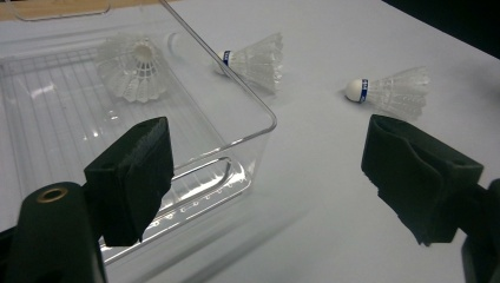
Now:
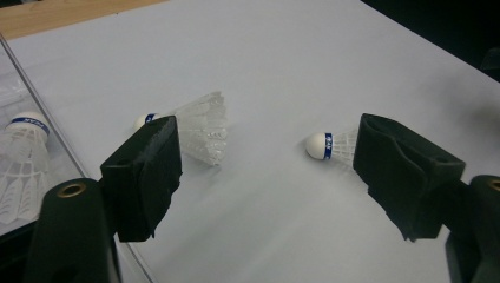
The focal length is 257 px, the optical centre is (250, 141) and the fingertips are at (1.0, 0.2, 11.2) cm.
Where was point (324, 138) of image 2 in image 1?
[361, 83]
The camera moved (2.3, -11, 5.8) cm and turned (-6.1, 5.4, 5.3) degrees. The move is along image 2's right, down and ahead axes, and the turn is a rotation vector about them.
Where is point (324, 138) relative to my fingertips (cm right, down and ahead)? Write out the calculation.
Match in image 1: (361, 83)
Lens distortion: small
With the camera's turn undone = (361, 83) rotated by (6.1, -5.4, -5.3) degrees = (329, 47)
Parallax in y = 47 - 138 = -91 px
Pixels from centre = 47 - 141 = -94 px
Depth = (focal length * move down - pixels from centre * move ahead) / parallax = (257 * (-11) - (-94) * 5.8) / (-91) = (-2827 - (-545.2)) / (-91) = -2281.8 / (-91) = 25.1 cm
Right of the camera = (x - centre x) * depth / focal length = (324 - 250) * 25.1 / 257 = 7.2 cm
Down from the camera = (y - centre y) * depth / focal length = (138 - 141) * 25.1 / 257 = -0.3 cm
Offset = (right, down, depth) - fingertips = (7.2, -0.3, 25.1) - (1.0, 0.2, 11.2) = (6.2, -0.5, 13.9) cm
Between the fingers? no
